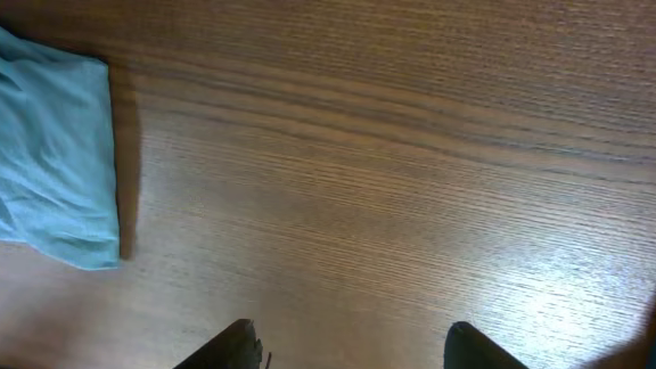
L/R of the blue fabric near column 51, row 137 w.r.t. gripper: left
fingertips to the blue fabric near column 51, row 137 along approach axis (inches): 5.9
